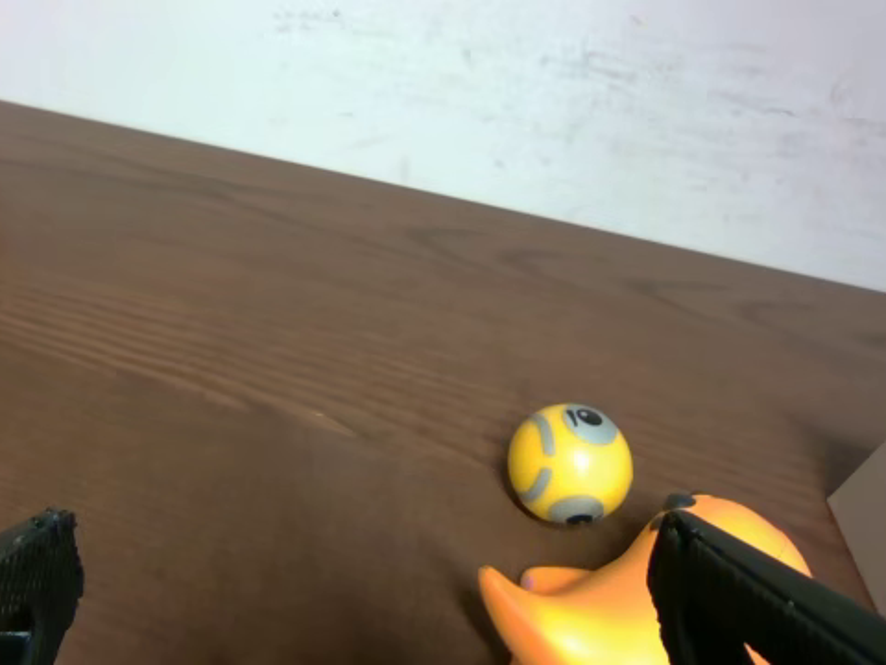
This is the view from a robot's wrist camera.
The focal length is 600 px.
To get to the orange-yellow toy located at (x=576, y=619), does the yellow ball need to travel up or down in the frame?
Down.

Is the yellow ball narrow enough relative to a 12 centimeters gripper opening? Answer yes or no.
Yes.

